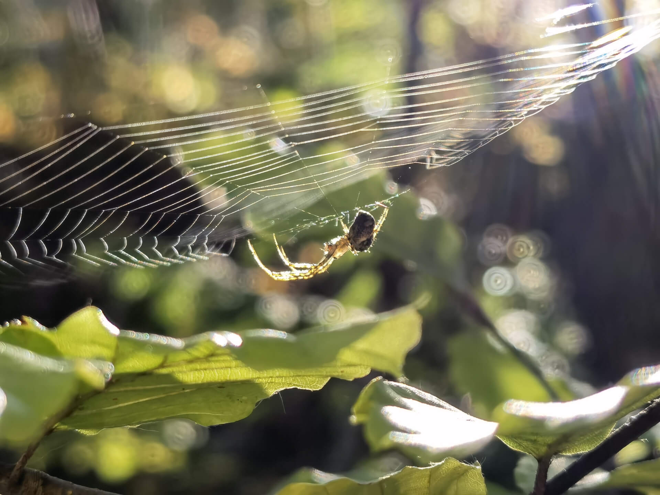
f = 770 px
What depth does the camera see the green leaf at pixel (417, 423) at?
128 mm
